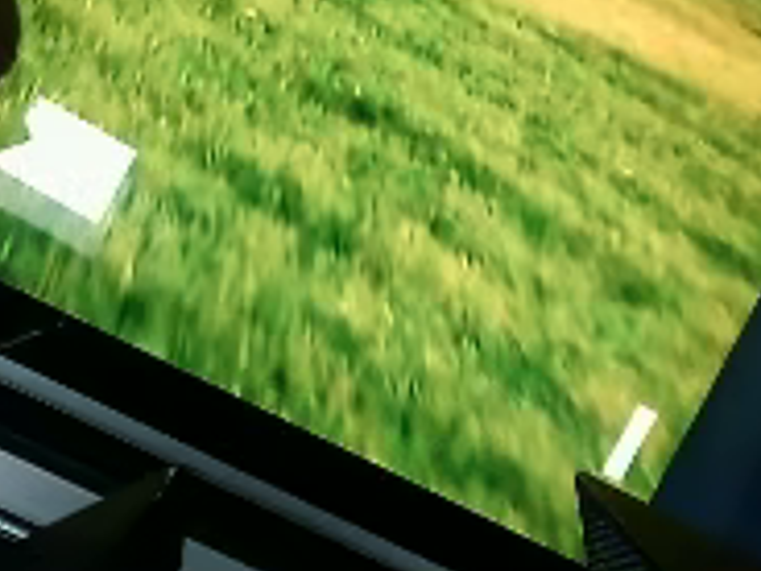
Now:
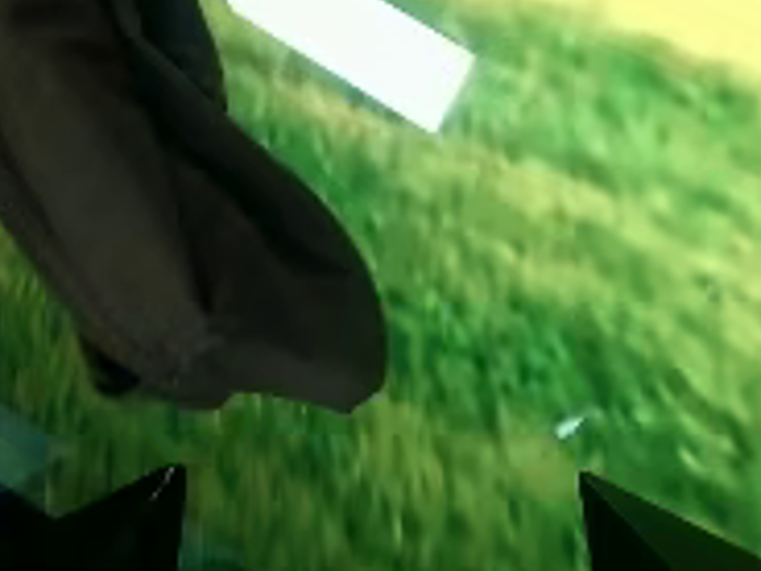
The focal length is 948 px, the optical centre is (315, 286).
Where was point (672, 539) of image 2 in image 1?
on the gripper
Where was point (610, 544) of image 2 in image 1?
on the gripper
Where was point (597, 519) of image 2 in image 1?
on the gripper
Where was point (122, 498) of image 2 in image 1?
on the gripper
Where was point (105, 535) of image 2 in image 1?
on the gripper
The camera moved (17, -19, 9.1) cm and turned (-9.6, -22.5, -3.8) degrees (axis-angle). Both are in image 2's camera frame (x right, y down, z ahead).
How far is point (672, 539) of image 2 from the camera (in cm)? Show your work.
Match in image 1: it moves with the camera, so can't triangulate
Estimated depth ≈ 15.4 cm
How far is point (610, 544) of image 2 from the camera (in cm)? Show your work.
Match in image 1: it moves with the camera, so can't triangulate
Estimated depth ≈ 17.2 cm
